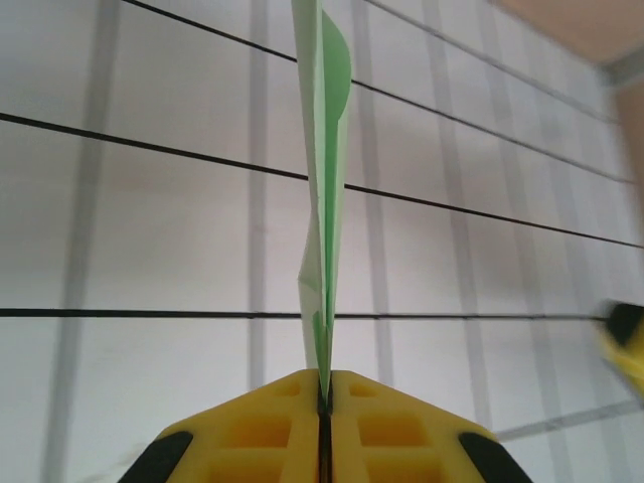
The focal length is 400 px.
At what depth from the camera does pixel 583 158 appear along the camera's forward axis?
21.27 inches

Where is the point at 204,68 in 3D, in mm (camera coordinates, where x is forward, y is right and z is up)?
(271, -79, 120)

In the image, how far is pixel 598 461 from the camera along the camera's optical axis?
398 mm

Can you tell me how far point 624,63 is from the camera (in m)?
0.668

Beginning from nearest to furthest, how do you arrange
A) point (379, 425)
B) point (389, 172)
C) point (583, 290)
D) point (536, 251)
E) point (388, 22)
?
point (379, 425), point (389, 172), point (388, 22), point (536, 251), point (583, 290)

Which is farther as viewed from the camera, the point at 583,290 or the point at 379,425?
the point at 583,290

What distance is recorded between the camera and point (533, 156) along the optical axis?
1.550 ft

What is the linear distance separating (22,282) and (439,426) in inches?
8.18

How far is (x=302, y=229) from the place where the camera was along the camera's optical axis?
281 mm

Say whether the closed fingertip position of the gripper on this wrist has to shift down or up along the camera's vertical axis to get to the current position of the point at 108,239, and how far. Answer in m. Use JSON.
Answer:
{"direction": "up", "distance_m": 0.036}

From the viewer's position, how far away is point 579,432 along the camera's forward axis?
39.3 centimetres

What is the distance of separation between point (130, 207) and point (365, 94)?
0.725 feet

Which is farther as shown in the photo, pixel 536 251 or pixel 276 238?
pixel 536 251

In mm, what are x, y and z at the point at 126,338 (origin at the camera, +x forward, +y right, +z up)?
(209, -103, -50)

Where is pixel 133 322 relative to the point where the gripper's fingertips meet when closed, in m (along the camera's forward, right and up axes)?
(0.119, -0.102, -0.008)

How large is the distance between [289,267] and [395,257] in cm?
9.7

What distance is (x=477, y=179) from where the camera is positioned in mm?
403

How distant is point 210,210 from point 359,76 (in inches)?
7.49

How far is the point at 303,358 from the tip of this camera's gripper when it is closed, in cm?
17.0

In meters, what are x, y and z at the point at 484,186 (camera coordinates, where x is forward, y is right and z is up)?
(0.406, 0.168, 0.059)

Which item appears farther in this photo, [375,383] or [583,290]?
[583,290]

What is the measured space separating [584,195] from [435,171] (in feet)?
0.918

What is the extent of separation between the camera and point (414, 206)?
0.345 metres

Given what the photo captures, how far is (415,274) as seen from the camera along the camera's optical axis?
1.075ft

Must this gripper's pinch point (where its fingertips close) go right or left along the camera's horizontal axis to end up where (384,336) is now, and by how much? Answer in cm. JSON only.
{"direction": "right", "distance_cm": 4.7}

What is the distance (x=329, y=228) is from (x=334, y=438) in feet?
0.131

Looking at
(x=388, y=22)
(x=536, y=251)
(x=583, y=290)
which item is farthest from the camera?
(x=583, y=290)
